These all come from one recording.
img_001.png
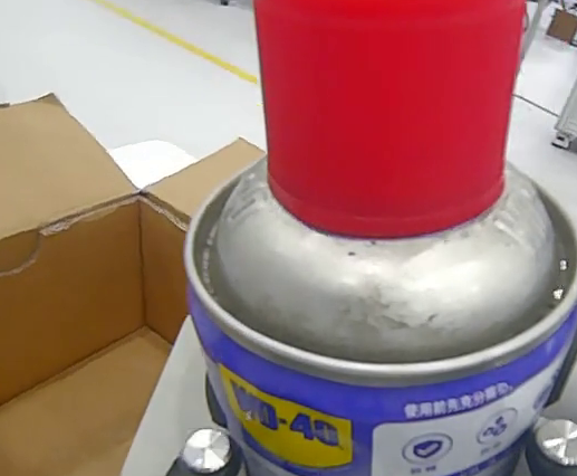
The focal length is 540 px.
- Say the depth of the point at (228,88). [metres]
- Maybe 3.2 m.
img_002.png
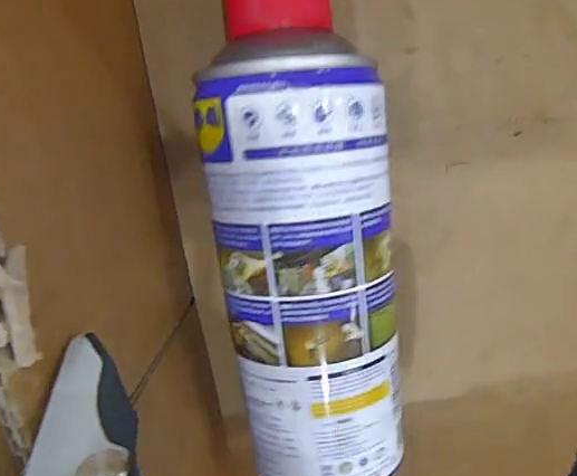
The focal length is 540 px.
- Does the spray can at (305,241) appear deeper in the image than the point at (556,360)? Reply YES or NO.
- NO.
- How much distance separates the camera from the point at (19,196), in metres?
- Around 0.1 m.
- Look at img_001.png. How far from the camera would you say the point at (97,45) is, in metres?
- 3.4 m, roughly.
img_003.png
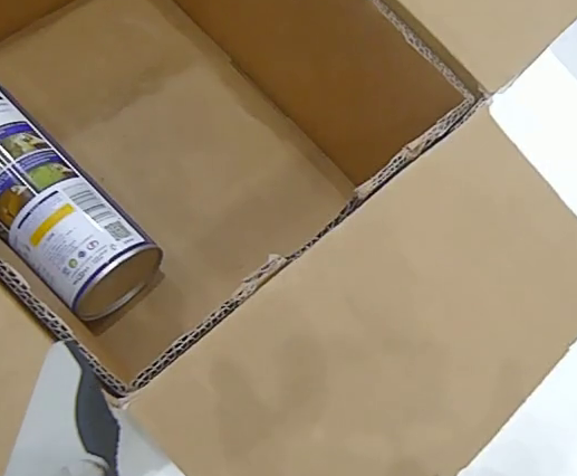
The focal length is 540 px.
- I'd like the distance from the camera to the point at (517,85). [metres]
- 0.5 m.
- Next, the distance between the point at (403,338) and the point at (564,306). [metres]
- Best guess: 0.1 m.
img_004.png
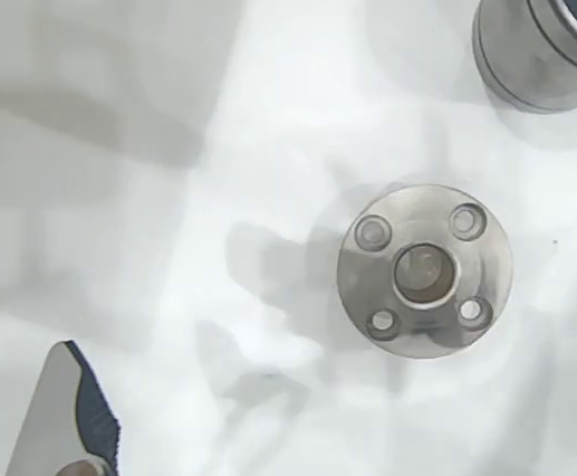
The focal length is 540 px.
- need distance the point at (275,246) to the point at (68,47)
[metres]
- Around 0.1 m.
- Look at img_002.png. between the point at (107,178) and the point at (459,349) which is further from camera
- The point at (459,349) is farther.
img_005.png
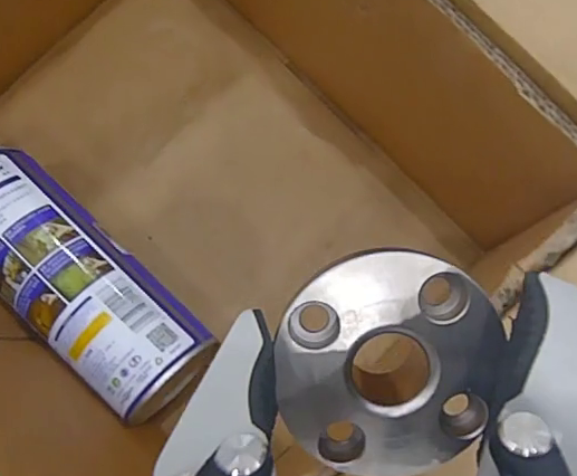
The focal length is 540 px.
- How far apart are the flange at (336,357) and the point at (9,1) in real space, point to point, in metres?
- About 0.3 m.
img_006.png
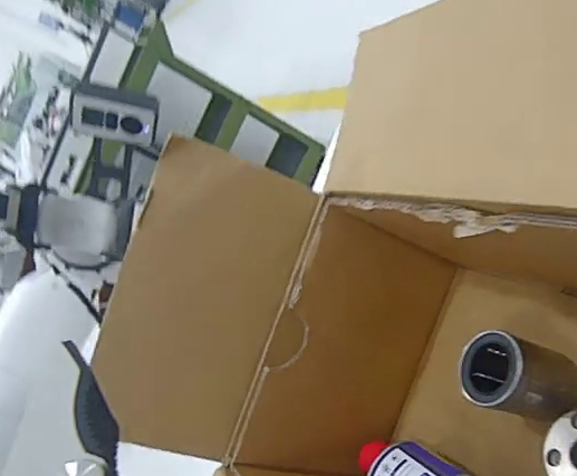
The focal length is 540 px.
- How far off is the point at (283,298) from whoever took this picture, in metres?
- Roughly 0.4 m from the viewpoint.
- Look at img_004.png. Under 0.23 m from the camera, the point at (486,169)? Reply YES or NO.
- YES.
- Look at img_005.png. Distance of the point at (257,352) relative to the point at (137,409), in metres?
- About 0.2 m, straight-line.
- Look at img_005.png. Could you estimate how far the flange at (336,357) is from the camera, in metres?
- The depth is 0.1 m.
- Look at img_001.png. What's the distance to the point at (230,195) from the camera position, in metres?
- The point at (230,195) sits about 0.1 m away.
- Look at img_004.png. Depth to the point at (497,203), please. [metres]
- It's roughly 0.2 m from the lens.
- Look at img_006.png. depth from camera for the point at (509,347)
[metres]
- Depth: 0.3 m.
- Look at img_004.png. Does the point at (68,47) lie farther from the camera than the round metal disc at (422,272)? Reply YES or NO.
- YES.
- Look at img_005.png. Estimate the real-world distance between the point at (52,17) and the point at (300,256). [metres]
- 0.2 m or so.
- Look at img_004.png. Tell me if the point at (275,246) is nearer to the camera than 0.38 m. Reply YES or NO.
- YES.
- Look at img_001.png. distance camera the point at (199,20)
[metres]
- The depth is 4.2 m.
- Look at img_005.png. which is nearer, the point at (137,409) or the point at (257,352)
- Closer: the point at (257,352)
